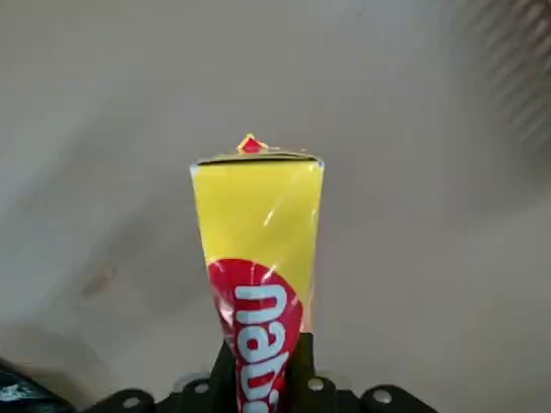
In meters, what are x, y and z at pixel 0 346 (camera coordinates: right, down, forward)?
(-0.448, 0.229, 0.653)

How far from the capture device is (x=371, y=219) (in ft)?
1.58

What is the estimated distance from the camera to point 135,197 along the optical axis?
20.42 inches

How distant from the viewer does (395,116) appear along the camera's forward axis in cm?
43.5

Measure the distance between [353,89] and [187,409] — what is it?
393mm

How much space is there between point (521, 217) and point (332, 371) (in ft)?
1.10

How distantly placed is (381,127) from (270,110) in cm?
12.8

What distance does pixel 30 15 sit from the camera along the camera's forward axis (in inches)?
17.93

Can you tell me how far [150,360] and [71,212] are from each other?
25.9cm

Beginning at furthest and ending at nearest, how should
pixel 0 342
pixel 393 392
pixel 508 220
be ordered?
pixel 0 342
pixel 508 220
pixel 393 392

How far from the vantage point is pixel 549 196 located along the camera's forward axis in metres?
0.44

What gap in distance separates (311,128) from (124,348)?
448 millimetres

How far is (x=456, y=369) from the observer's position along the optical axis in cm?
54.4

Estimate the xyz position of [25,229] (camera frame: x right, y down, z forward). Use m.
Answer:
(-0.350, 0.033, 0.563)

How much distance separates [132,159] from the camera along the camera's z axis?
50.0 centimetres

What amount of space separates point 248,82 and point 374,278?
0.957 ft

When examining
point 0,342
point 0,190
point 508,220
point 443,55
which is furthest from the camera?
point 0,342

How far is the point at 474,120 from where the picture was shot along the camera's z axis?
424 millimetres

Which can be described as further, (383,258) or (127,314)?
(127,314)

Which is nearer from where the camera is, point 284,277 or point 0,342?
point 284,277

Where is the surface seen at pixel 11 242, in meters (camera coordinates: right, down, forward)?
(-0.376, 0.051, 0.573)

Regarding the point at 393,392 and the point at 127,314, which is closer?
the point at 393,392

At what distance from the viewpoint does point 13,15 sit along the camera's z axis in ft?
1.50
